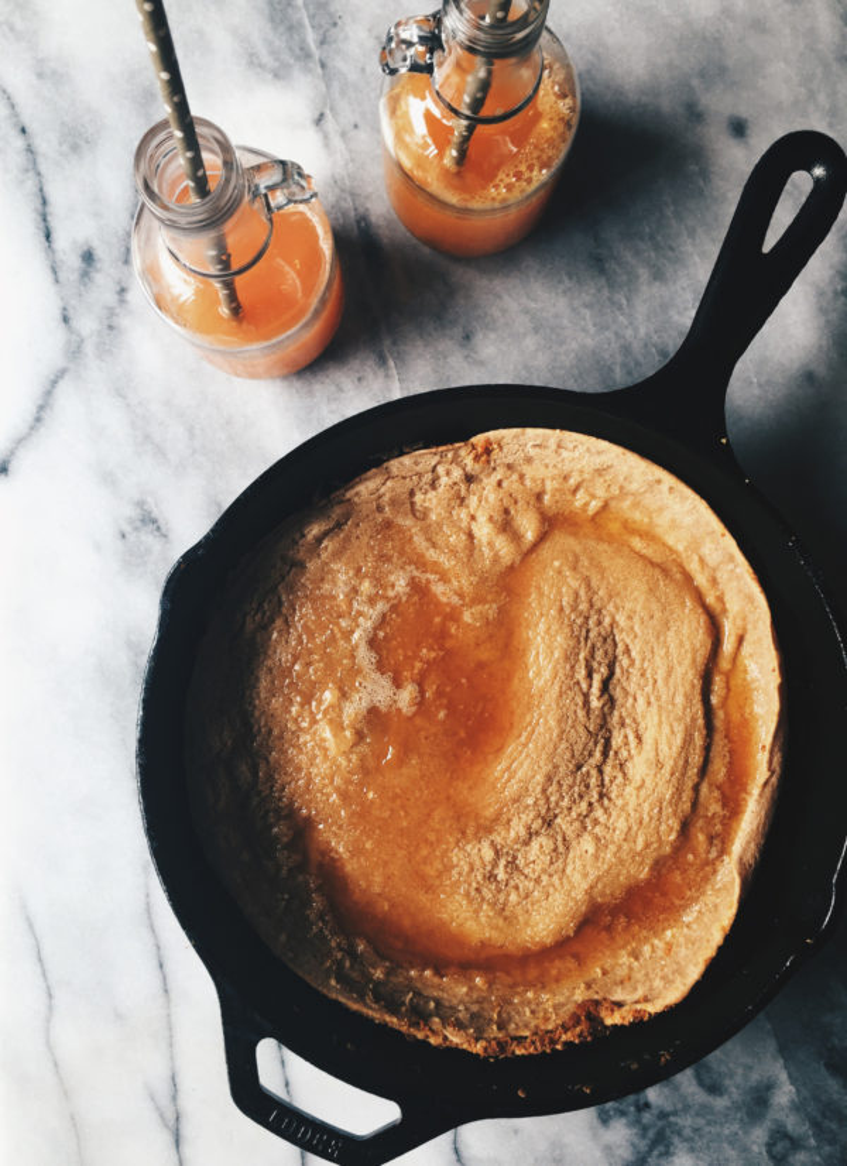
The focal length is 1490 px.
From where this photo was taken, how far away is the spot at pixel column 515, row 918?
=> 22.7 inches
What is the distance between the spot at pixel column 620, row 329 and the glass jar handle at column 280, row 184, measured point to point?
=> 6.4 inches
From the camera, how far is the golden brown pancake crust at column 490, row 738?
=> 22.5 inches
So how far is the tall glass bottle at column 237, row 253 from the orange liquid in bottle at column 486, row 167?
=> 4.0 inches
What's the distance from my viewpoint to the tall glass bottle at column 237, row 253?
=> 22.1 inches
how far away is the orange liquid in bottle at column 486, row 167 from the camera in this shot
=> 22.7 inches
Which object lies further away from the lens, the spot at pixel column 620, row 329 or the jar rim at column 199, row 208?
=> The spot at pixel column 620, row 329
